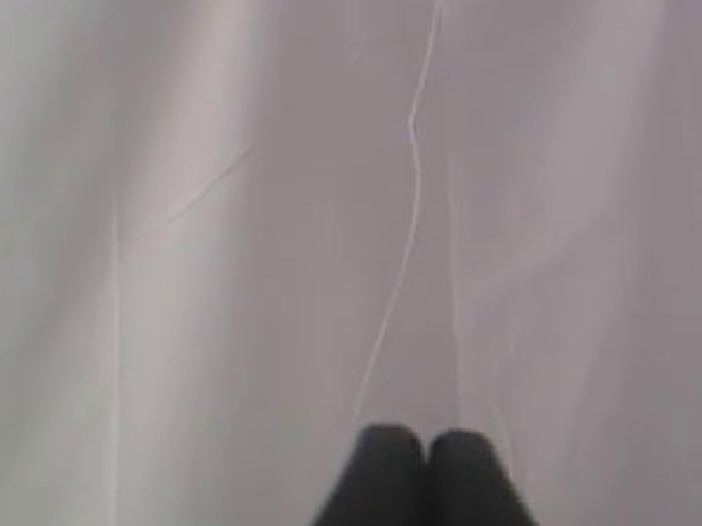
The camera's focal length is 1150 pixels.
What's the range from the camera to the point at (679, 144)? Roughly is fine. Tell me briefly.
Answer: It's about 78 cm away.
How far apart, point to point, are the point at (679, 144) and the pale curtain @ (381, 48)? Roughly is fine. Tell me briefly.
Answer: About 22 cm, straight-line.
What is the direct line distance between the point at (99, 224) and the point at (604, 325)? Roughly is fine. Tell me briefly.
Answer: Estimated: 36 cm.
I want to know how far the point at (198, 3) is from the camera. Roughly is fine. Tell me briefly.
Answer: I'd estimate 83 cm.
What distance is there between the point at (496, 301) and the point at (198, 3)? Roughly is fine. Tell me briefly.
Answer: Straight line: 30 cm.
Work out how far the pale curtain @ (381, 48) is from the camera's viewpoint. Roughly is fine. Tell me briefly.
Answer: It's 81 cm away.
